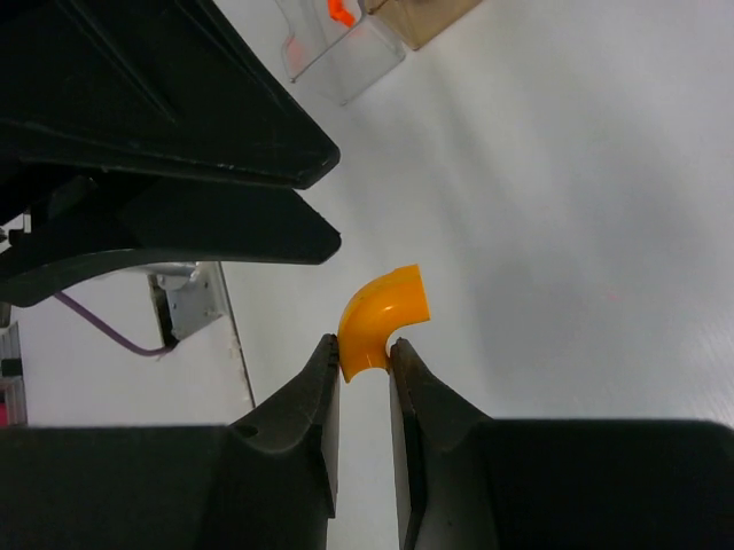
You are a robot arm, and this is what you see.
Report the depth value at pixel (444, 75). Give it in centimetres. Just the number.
35.2

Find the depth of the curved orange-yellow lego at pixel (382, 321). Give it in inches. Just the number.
5.4

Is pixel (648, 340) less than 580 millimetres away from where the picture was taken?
yes

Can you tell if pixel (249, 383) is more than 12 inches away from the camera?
yes

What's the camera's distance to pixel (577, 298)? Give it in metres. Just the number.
0.287

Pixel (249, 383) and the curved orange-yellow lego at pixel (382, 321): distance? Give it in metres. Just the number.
0.349

